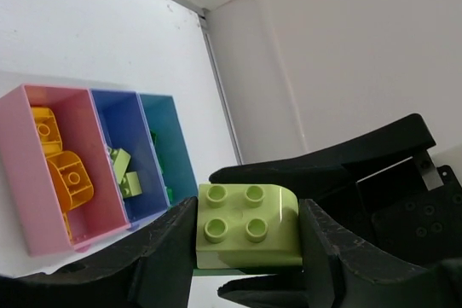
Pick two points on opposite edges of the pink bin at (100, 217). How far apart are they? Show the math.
True size ~ 16.9 cm
Edge pixels: (33, 85), (82, 247)
Size in pixels = sqrt((82 - 33)**2 + (247 - 85)**2) = 169 px
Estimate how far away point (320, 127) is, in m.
0.787
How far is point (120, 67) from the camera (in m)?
0.529
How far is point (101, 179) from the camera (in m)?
0.388
